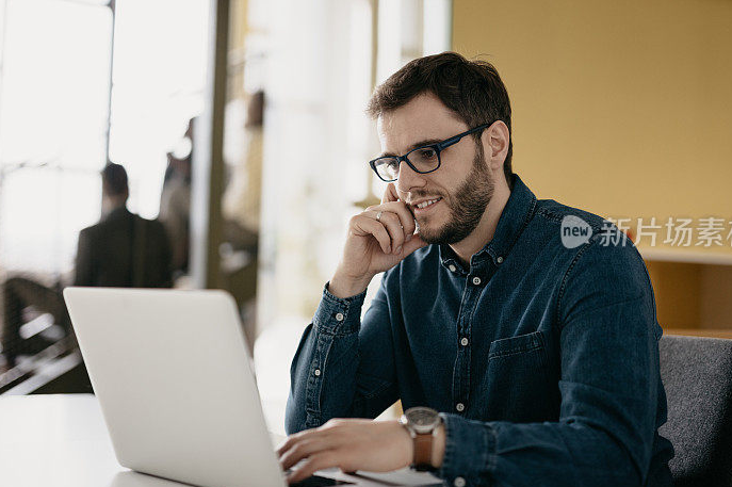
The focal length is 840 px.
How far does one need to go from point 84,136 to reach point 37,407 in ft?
7.76

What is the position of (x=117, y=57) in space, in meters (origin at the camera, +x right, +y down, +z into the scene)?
(-1.14, -0.85, 3.84)

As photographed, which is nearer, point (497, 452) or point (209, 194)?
point (497, 452)

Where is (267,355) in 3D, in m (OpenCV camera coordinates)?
(-0.47, 0.54, 4.06)

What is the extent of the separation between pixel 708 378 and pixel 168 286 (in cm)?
315

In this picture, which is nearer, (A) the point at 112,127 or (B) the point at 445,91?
(B) the point at 445,91

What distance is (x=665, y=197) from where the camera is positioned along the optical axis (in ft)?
14.2

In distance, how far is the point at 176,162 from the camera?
4031 mm

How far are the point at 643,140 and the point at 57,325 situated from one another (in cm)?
300

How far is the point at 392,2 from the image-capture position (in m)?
4.18

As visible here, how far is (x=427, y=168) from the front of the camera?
1.50 metres

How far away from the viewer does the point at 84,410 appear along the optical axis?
162cm

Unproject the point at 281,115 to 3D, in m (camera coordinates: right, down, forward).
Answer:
(-0.42, -0.64, 4.20)

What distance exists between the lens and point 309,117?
4181 millimetres

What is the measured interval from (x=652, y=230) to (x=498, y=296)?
310 cm

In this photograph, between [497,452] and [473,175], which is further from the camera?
[473,175]

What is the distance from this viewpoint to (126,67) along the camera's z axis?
3.87 meters

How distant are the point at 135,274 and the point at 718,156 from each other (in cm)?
308

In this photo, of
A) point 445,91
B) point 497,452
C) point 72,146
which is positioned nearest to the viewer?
point 497,452

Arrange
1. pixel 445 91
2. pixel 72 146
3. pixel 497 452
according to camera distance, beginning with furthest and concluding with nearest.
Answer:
pixel 72 146 → pixel 445 91 → pixel 497 452

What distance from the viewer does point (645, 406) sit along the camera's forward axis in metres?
1.06

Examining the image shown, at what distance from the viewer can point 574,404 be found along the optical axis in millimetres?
1069

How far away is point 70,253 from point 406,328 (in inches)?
104
